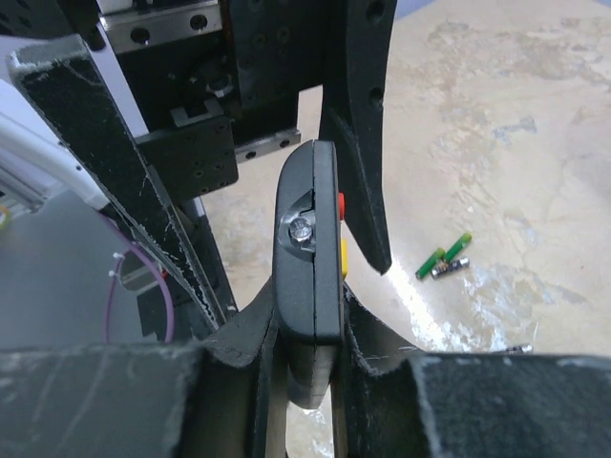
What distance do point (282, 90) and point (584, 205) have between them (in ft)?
1.364

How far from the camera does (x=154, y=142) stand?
0.157 metres

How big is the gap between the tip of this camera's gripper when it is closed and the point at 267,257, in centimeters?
35.9

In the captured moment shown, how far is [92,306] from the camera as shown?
531 mm

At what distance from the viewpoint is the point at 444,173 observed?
0.497 metres

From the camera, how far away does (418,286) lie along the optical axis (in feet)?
1.401

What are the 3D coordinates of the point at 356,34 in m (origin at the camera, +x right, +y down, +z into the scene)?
(0.016, -0.073, 0.137)

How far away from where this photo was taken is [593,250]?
1.298ft

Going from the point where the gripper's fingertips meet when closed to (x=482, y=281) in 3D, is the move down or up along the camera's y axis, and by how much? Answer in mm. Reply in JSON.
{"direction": "down", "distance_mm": 33}

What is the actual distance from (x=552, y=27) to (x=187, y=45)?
66.4cm

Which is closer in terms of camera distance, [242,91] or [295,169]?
[295,169]

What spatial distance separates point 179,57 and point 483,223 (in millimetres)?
398

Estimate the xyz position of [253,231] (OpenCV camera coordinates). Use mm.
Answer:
(-84, -5, 533)

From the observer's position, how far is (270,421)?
6.6 centimetres

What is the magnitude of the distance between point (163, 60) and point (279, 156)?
1.505ft

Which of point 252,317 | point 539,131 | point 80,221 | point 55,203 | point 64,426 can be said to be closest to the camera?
point 64,426

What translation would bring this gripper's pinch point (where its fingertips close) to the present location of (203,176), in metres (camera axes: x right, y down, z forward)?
(-0.053, -0.047, 0.037)

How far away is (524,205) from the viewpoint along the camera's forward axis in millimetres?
443

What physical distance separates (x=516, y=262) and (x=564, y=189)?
11.5 centimetres

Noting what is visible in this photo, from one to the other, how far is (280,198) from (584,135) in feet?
1.763

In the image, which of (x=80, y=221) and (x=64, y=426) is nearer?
(x=64, y=426)

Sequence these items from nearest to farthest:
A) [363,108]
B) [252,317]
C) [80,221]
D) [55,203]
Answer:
1. [252,317]
2. [363,108]
3. [80,221]
4. [55,203]

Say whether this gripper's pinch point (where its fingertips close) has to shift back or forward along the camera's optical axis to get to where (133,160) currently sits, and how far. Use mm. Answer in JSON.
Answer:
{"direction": "back", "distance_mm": 22}

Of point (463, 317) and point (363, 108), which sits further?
point (463, 317)

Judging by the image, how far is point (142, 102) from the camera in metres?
0.151

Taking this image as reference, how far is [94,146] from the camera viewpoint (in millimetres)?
120

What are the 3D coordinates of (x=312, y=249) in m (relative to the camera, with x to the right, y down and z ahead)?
(0.000, 0.003, 0.073)
